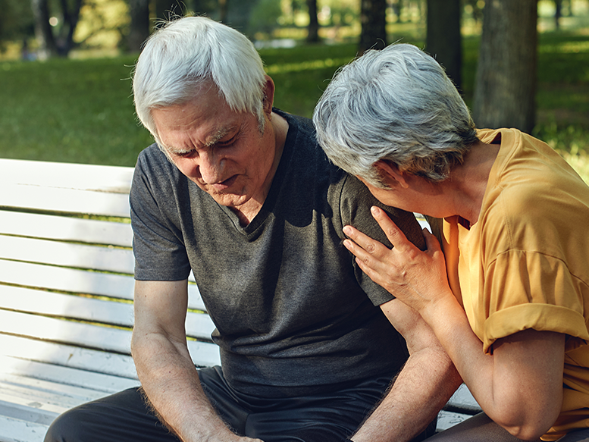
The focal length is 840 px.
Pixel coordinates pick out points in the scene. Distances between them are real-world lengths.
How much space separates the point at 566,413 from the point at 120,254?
6.47 ft

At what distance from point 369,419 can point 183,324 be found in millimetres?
778

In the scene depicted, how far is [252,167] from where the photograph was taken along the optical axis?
247 cm

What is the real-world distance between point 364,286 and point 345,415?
0.39 metres

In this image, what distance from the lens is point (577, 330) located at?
5.94 ft

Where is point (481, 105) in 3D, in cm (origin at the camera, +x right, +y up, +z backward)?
(175, 108, -783)

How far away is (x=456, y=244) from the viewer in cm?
228

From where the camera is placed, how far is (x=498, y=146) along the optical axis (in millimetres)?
2189

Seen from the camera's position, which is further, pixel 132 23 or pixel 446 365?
pixel 132 23

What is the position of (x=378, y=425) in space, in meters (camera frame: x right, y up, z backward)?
(0.23, -0.56, -2.29)

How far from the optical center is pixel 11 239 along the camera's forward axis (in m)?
3.70

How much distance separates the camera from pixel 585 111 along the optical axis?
30.9ft

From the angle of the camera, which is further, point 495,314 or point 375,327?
point 375,327

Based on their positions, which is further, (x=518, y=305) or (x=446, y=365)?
(x=446, y=365)

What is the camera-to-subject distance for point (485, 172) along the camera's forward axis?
6.99ft

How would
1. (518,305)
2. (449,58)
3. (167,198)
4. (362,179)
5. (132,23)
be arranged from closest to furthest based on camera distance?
(518,305) → (362,179) → (167,198) → (449,58) → (132,23)

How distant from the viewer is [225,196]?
2.49 metres

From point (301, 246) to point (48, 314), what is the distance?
5.17ft

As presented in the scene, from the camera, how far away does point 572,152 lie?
6.84 meters

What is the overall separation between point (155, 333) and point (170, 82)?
0.84 metres

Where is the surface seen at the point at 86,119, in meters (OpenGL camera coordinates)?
(-2.62, 1.28, -10.82)

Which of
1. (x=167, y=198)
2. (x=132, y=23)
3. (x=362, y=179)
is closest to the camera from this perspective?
(x=362, y=179)

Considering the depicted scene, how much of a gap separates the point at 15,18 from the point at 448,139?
44970 millimetres
